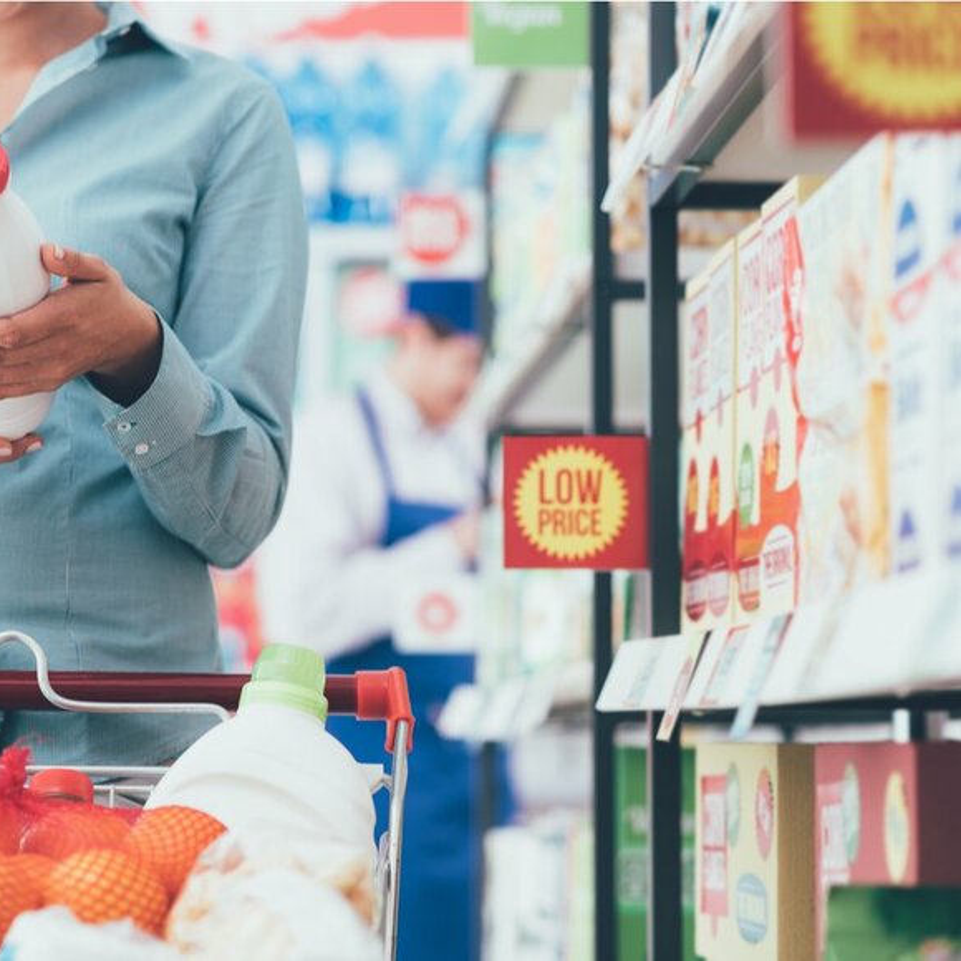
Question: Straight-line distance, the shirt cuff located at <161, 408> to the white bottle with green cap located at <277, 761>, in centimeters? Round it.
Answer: ~40 cm

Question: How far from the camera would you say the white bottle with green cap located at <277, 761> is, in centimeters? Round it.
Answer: ~167 cm

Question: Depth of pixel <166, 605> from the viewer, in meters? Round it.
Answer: ~2.14 m

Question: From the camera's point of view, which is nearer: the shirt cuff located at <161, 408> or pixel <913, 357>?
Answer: Pixel <913, 357>

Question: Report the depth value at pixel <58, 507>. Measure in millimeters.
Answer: ~2108 mm

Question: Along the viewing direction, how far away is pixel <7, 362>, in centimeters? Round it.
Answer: ~183 cm

